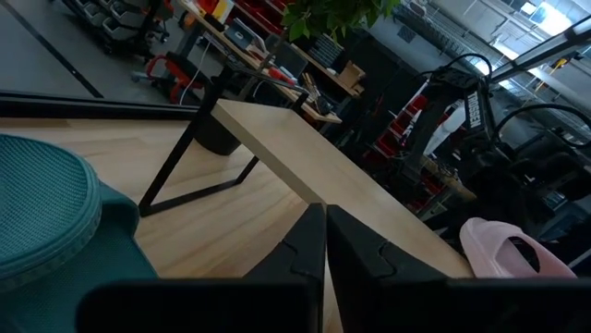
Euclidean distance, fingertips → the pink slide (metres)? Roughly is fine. About 0.34 m straight-line.
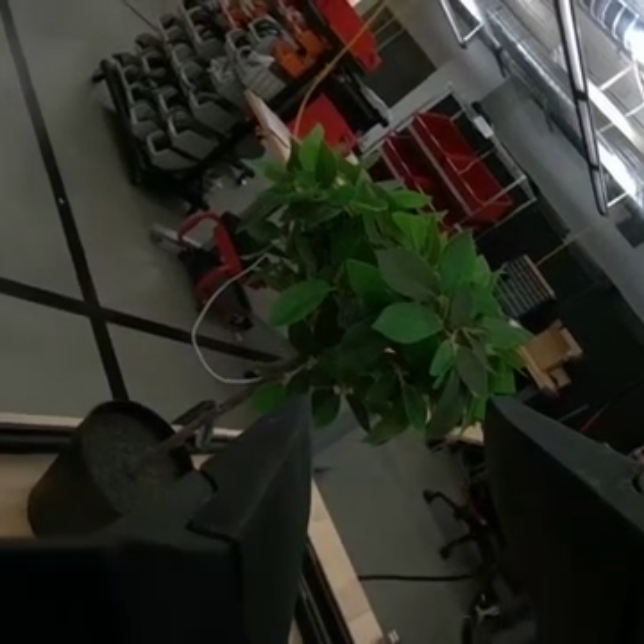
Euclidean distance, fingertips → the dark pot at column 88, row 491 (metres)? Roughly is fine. About 0.41 m straight-line.
